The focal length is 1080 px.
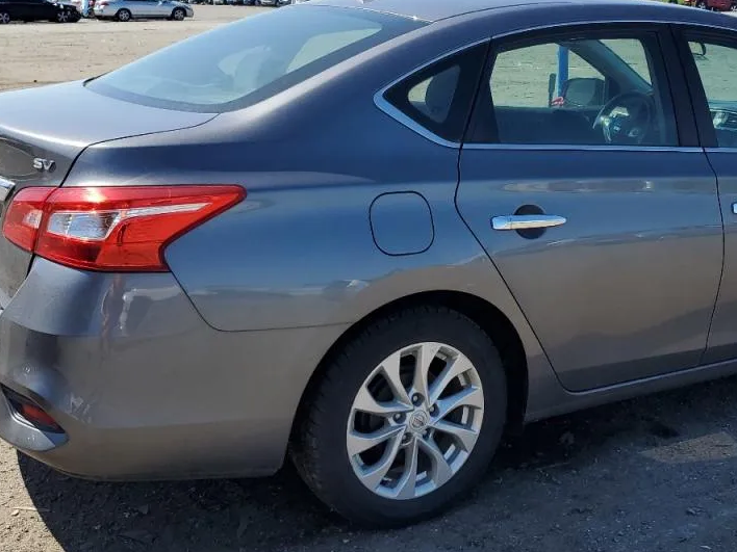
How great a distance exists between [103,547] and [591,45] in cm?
245

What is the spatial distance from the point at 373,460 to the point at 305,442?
0.28 meters

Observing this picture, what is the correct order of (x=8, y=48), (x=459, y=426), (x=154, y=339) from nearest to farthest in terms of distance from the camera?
(x=154, y=339), (x=459, y=426), (x=8, y=48)

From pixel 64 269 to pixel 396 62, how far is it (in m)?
1.23

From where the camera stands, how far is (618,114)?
13.0ft

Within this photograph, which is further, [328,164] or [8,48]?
[8,48]

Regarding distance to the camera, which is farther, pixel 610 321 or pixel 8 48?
pixel 8 48

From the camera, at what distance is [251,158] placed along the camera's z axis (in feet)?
10.4

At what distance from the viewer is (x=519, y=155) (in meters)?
3.61

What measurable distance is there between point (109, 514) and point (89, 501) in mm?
122

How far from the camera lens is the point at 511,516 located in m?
3.67

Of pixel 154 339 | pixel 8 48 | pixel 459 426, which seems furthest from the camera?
pixel 8 48

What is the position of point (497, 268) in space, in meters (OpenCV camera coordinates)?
(0.42, -0.02, 3.48)

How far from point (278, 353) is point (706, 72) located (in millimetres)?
2098

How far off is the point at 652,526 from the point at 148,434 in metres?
1.70

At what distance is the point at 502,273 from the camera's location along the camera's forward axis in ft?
11.4

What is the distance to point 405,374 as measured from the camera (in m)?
3.48

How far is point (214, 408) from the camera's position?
3172 millimetres

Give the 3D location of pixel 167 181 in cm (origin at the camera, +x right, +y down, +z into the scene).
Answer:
(-56, -26, 305)

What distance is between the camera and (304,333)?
318 centimetres

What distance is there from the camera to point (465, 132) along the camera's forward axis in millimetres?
3542

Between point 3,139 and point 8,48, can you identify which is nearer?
point 3,139

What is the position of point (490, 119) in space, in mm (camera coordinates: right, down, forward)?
(417, -536, 3630)
